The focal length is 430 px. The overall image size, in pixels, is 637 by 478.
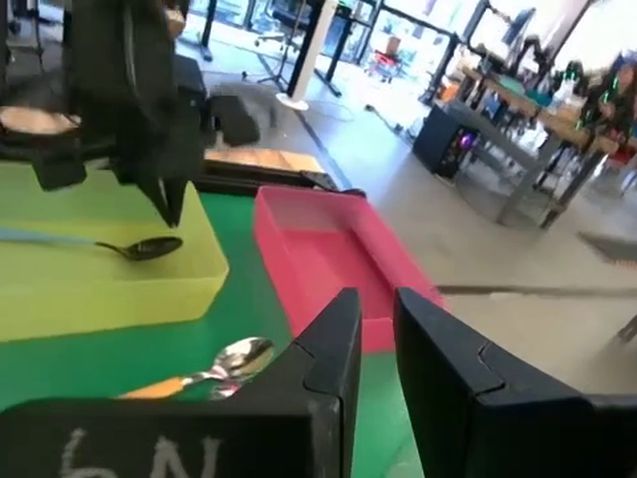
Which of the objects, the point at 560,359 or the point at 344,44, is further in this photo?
the point at 344,44

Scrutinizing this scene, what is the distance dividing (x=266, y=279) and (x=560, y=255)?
10.629ft

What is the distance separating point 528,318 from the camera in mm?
2315

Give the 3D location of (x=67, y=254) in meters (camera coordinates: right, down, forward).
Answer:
(-0.267, 0.016, 0.473)

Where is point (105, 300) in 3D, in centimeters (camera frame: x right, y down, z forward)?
(-18.7, 5.4, 39.1)

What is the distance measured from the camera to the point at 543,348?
83.76 inches

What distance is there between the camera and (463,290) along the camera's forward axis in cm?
231.7

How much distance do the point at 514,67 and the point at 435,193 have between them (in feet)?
4.423

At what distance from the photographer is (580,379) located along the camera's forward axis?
201.9 centimetres

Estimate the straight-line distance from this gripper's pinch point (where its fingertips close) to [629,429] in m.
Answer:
0.075

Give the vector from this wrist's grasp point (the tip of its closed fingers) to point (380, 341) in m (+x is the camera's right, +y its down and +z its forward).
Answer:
(0.055, 0.101, 0.389)

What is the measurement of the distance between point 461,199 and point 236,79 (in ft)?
7.000

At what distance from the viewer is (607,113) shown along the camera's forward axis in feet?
9.708

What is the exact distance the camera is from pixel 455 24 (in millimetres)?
4560

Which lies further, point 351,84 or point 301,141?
point 351,84

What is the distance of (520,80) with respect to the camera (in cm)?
357.7

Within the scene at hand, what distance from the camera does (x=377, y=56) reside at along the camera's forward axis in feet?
16.274

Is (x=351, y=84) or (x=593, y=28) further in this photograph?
(x=351, y=84)

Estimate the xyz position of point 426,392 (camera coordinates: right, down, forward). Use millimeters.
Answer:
(21, 29, 80)

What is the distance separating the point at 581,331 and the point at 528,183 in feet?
3.994

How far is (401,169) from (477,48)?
4.449 ft

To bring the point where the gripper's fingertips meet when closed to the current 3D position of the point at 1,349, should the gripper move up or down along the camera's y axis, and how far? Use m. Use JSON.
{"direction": "down", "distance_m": 0.074}

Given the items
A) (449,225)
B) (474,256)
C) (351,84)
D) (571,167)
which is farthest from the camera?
(351,84)

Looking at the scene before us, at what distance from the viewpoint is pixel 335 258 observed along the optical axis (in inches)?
25.20

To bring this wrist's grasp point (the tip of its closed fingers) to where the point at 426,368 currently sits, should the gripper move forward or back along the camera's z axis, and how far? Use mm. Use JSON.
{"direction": "back", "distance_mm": 29}

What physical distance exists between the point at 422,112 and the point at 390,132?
2.560 feet

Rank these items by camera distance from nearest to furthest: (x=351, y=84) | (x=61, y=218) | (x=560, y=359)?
(x=61, y=218) → (x=560, y=359) → (x=351, y=84)
